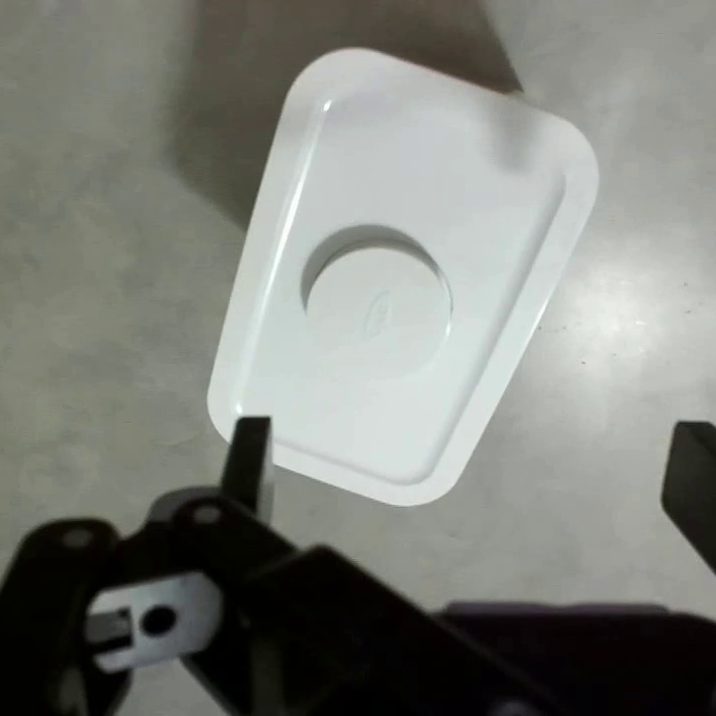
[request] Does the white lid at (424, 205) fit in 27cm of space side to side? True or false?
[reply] true
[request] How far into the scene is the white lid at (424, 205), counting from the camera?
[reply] 24.3cm
